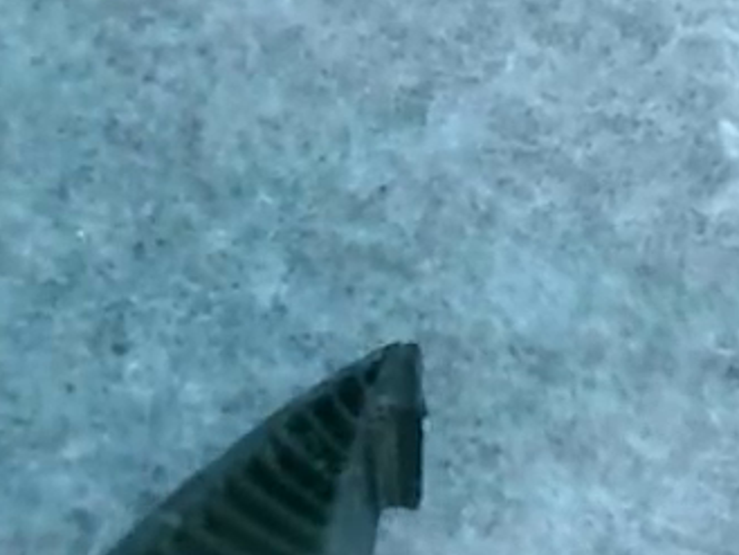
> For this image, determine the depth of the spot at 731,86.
The depth is 13.0 centimetres.
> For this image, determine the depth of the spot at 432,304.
The depth is 13.1 centimetres.
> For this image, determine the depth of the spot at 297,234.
The depth is 13.1 centimetres.
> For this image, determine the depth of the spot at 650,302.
The depth is 13.1 centimetres.
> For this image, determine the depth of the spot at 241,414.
The depth is 13.1 centimetres.
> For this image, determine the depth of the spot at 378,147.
The depth is 13.0 centimetres.
